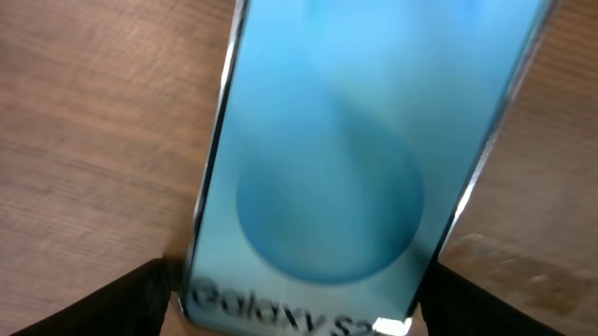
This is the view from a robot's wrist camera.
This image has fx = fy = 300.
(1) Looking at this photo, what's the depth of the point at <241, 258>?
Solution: 85 mm
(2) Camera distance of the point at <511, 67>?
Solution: 74 mm
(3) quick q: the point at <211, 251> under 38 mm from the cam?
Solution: No
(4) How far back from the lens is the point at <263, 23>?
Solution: 71 mm
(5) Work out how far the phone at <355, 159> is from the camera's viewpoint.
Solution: 79 mm
